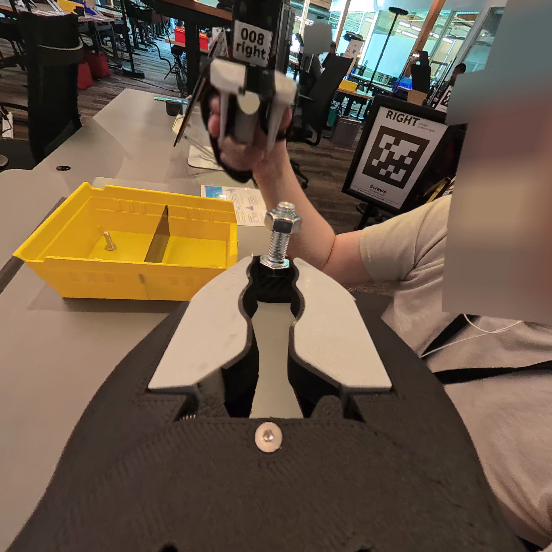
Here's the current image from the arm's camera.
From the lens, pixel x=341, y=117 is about 370.4 cm away.
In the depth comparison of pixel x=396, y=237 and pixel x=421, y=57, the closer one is pixel x=396, y=237.
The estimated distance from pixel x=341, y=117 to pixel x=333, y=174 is 140.7 cm.
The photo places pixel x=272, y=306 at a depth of 45.7 cm.
